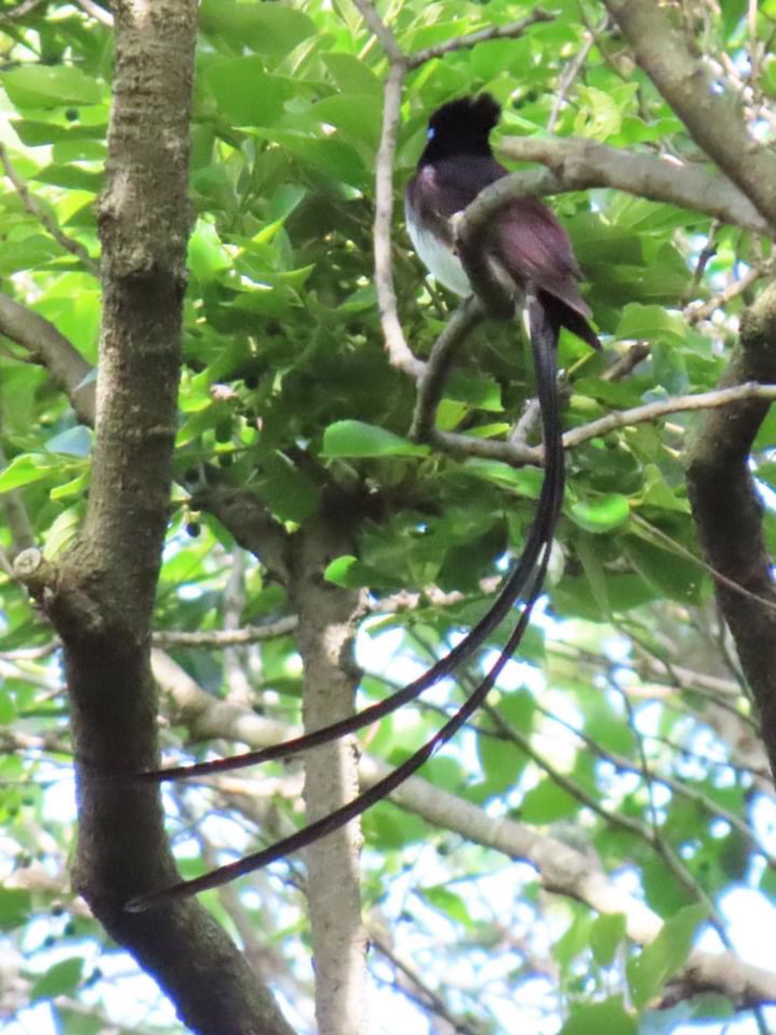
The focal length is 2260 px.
Find the distance between the bird @ [546, 311] and the camera. Measure in millimetres. Roughly is fine. Reply in plain English.
In camera coordinates, the bird @ [546, 311] has a depth of 784 mm.
